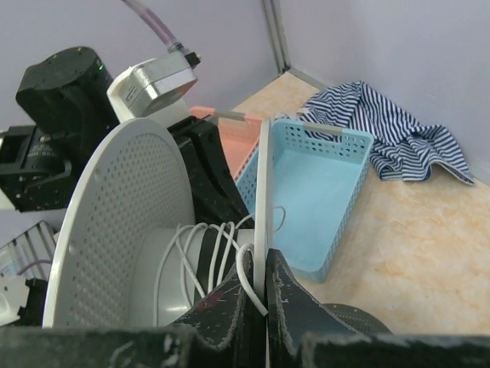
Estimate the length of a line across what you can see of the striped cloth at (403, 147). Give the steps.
Actual size ≈ 37.8 cm
Edge pixels: (312, 97), (469, 184)
Size in pixels = sqrt((469 - 312)^2 + (184 - 97)^2) = 179 px
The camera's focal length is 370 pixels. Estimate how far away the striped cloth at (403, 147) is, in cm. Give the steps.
Depth = focal length * actual size / size in pixels = 370 * 37.8 / 179 = 78.1 cm
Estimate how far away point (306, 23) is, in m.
0.85
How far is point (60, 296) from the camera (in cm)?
11.6
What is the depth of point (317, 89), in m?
0.92
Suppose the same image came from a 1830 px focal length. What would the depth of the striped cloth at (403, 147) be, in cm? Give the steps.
Depth = focal length * actual size / size in pixels = 1830 * 37.8 / 179 = 386.4 cm
